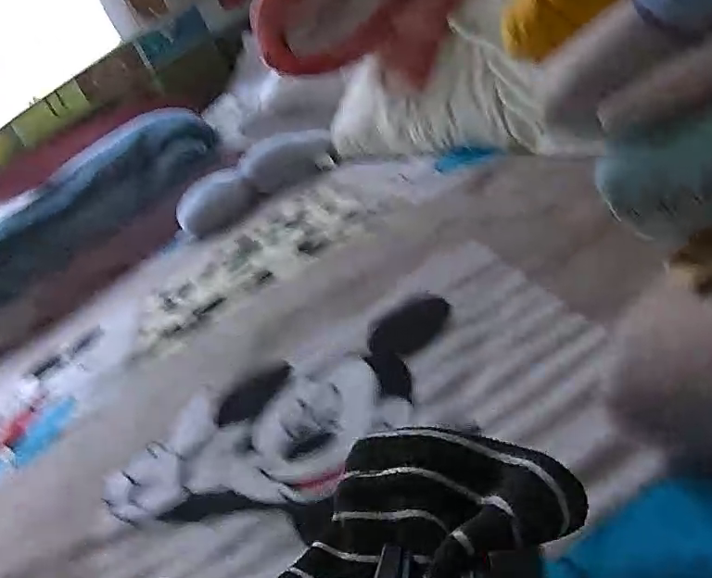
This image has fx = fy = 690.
- Is it the point at <671, 526> or the point at <11, 170> that's farther from the camera?
= point at <11, 170>
- Which object lies further away from the lens, the point at <202, 563> or the point at <78, 268>?
= point at <78, 268>
- camera to the point at <24, 459> distance pls
Answer in mm. Just the number.
= 563
- Compute the norm of the vector from the point at <316, 399> to the point at <78, 268>. Answer in mm. Just the number.
= 912
- Estimate, in the real 3D scene, the distance from the point at <705, 566> to the point at <671, 526>. Answer in mm. Just the number.
= 21
- Please tell me whether the point at <316, 399> or the point at <705, 566> is farther from the camera.
= point at <316, 399>
- how far away is the point at <11, 170> from the point at <24, 459>
Answer in mm. Just the number.
= 1171
